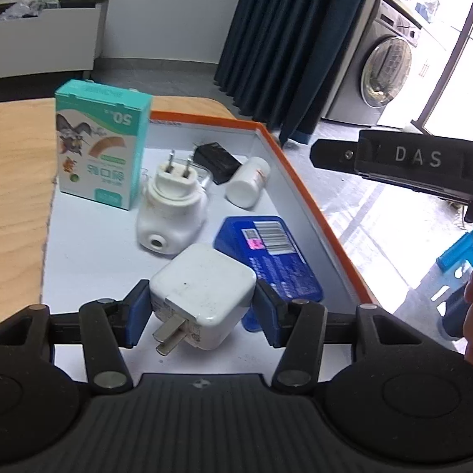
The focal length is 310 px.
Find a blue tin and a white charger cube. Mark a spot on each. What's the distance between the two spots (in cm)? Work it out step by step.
Blue tin: at (271, 257), depth ~ 22.9 cm
White charger cube: at (202, 296), depth ~ 13.0 cm
Difference in the image plane ~ 5.1 cm
Depth difference = 22.9 - 13.0 = 9.9 cm
Straight-line distance = sqrt(difference in the image plane**2 + depth difference**2) = sqrt(5.1**2 + 9.9**2) = 11.1 cm
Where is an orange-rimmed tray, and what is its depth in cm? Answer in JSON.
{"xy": [304, 190], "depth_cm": 28.8}
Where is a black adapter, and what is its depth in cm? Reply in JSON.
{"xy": [215, 161], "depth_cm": 32.6}
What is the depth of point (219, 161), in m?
0.326
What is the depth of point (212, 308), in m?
0.125
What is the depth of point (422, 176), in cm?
9.5
